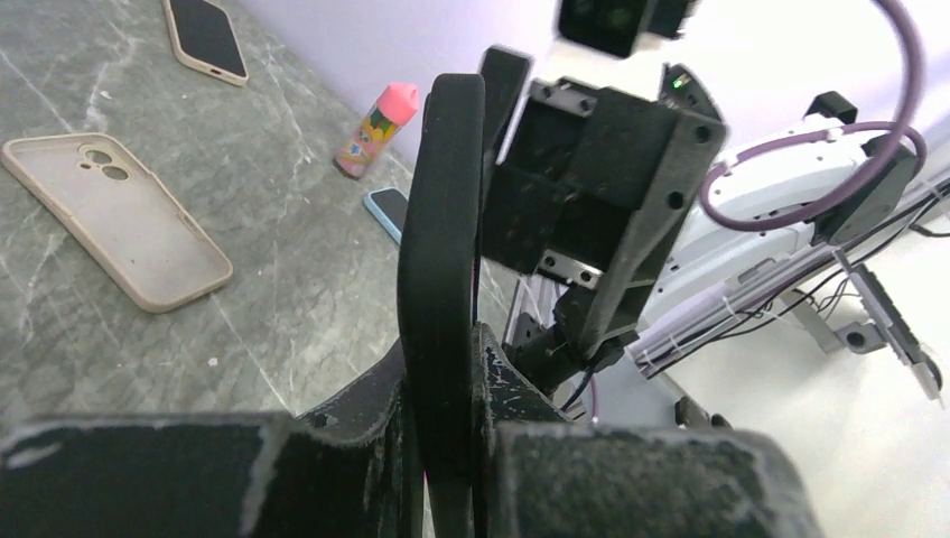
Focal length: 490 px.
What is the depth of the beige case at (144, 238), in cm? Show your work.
Real size ≈ 15.6 cm
Endpoints: (47, 136), (200, 296)
Apparent size = √((200 - 47)² + (296 - 136)²) = 221 px
Distance from the camera = focal length · real size / apparent size = 490 · 15.6 / 221 = 34.6 cm
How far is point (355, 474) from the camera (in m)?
0.045
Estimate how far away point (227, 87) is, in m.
0.538
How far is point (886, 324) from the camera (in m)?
0.606
